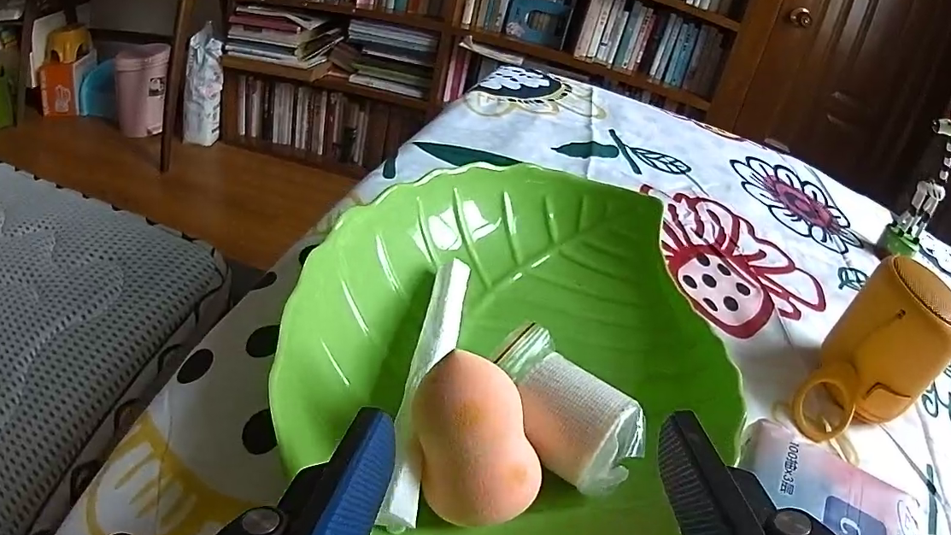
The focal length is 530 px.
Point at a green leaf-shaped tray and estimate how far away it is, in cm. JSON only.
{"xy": [557, 249], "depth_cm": 29.0}
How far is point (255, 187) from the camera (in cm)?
152.6
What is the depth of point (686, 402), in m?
0.21
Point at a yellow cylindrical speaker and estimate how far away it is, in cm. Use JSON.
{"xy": [904, 326], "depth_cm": 21.7}
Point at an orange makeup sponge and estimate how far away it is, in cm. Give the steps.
Pixel: (481, 469)
Opposite edges: (419, 444), (523, 430)
Apparent span = √((523 - 419)² + (444 - 430)²) = 105 px
Actual span ≈ 3.2 cm
Depth = focal length × actual span / apparent span = 530 × 3.2 / 105 = 16.2 cm
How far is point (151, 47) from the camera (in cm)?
151.6
